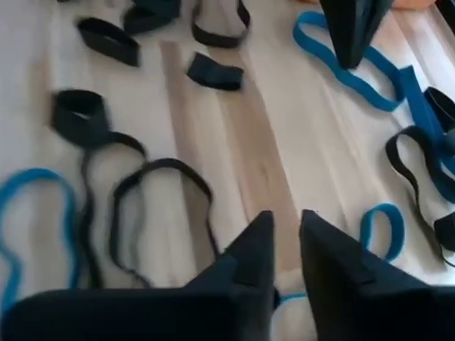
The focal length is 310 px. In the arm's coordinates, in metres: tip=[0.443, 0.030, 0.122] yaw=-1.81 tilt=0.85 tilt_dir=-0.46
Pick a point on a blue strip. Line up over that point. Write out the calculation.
Blue strip: pixel (33, 174)
Spot straight below the gripper: (233, 273)
Error right in the image ≈ -0.142 m
Error up in the image ≈ 0.057 m
Image right, in the arm's axes = (cos(yaw), sin(yaw)) = (cos(-1.81), sin(-1.81)) = (-0.237, -0.972)
Image up, in the arm's axes = (-sin(yaw), cos(yaw)) = (0.972, -0.237)
Move = error right · image right + error up · image up = -0.142 · (-0.237, -0.972) + 0.057 · (0.972, -0.237) = (0.089, 0.125) m
New position = tip + move = (0.443, 0.030) + (0.089, 0.125) = (0.532, 0.155) m
Distance to move = √(0.089² + 0.125²) = 0.153 m
Lined up before the move (within 0.02 m)? 0.153 ≥ 0.02, so no
